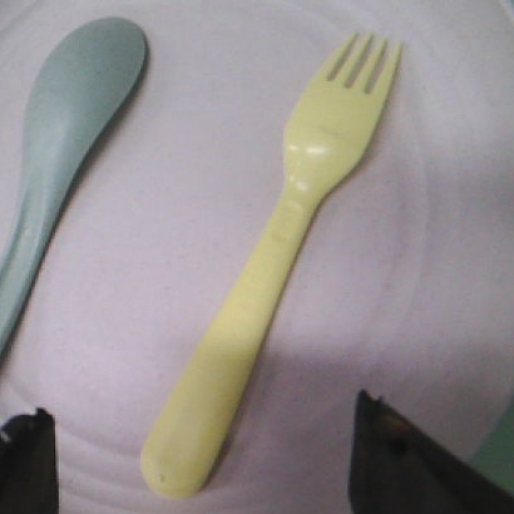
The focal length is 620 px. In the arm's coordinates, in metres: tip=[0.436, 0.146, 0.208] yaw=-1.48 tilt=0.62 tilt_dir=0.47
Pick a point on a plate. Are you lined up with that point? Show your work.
Plate: at (419, 297)
Spot straight below the gripper: (266, 440)
Error right in the image ≈ 0.048 m
Error up in the image ≈ 0.041 m
Image right, in the arm's axes = (cos(yaw), sin(yaw)) = (cos(-1.48), sin(-1.48)) = (0.091, -0.996)
Image up, in the arm's axes = (-sin(yaw), cos(yaw)) = (0.996, 0.091)
Move = error right * image right + error up * image up = 0.048 * (0.091, -0.996) + 0.041 * (0.996, 0.091) = (0.045, -0.044) m
Target = tip + move = (0.436, 0.146) + (0.045, -0.044) = (0.481, 0.102) m
Length of the move = sqrt(0.045^2 + (-0.044)^2) = 0.063 m
Lined up (within 0.02 m)? 0.063 >= 0.02, so no
